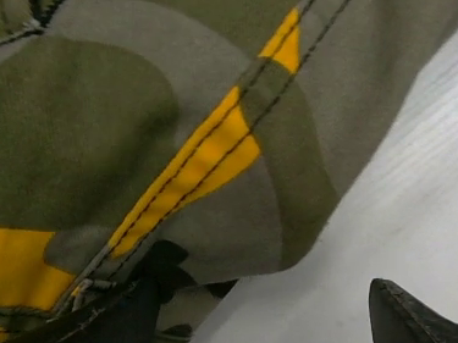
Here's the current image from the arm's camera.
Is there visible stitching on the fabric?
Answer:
Yes, lines of dark stitching run along a seam.
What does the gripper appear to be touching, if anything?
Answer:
The dark shape at the lower left seems to be up against the patterned cloth, but it isn't clear whether it is gripping it.
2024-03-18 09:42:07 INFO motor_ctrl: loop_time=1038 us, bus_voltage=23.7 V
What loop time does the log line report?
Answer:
The log line reports a loop time of 1038 us.
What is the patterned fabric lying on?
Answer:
A pale, whitish surface.
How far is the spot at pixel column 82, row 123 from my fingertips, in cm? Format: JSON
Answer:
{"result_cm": 7.0}
